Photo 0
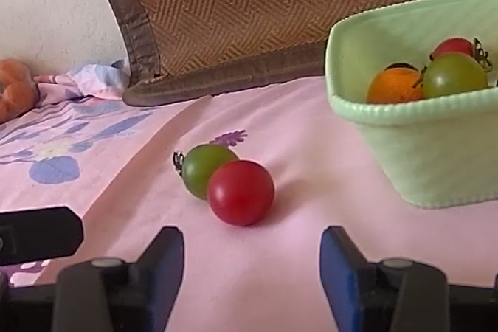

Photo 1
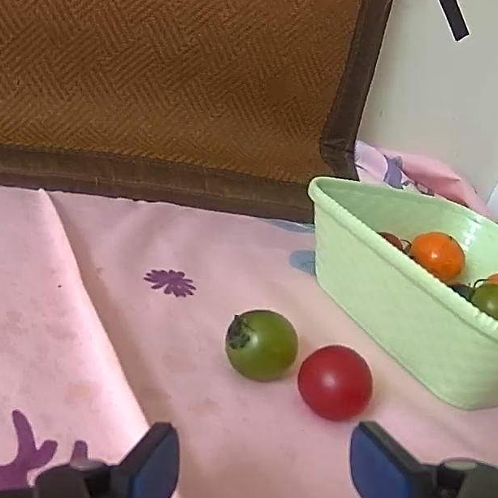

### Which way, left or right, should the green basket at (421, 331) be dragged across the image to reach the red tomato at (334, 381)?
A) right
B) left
B

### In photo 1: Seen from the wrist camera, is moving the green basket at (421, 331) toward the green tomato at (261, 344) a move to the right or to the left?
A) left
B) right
A

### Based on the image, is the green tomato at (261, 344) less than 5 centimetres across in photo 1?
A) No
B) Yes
B

